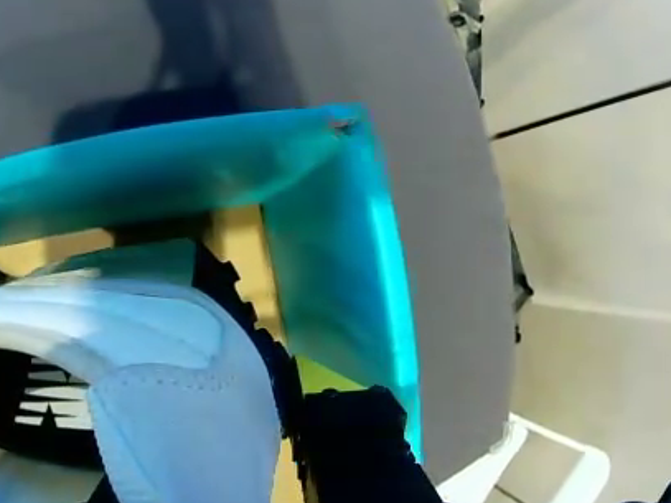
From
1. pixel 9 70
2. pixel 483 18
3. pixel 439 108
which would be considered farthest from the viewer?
pixel 483 18

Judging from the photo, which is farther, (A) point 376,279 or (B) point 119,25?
(B) point 119,25

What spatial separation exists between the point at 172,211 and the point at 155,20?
0.498 ft

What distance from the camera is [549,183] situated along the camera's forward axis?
0.999 metres

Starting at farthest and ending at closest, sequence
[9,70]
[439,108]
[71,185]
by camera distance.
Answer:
[439,108] > [9,70] > [71,185]

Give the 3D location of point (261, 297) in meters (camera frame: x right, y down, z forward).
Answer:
(-0.047, 0.030, 0.221)

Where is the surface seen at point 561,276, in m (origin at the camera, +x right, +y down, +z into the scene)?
(0.878, 0.111, 1.136)

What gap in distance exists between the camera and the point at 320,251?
0.459ft

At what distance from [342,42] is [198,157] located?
0.717 ft

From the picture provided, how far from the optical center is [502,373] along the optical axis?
1.097ft

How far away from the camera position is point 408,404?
105 mm

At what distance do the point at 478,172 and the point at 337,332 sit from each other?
242 mm

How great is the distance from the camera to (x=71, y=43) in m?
0.163

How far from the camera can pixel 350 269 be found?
0.383 feet

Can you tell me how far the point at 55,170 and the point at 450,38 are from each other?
36.7cm

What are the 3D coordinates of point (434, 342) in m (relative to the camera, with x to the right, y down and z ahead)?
(0.088, 0.079, 0.290)

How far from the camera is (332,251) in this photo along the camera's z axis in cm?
12.7

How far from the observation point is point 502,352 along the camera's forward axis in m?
0.331

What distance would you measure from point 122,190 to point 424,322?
247 millimetres

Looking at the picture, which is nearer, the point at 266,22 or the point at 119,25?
the point at 119,25

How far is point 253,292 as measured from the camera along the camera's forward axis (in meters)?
0.219

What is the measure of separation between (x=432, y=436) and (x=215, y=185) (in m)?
0.302

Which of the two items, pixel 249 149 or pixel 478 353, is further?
pixel 478 353
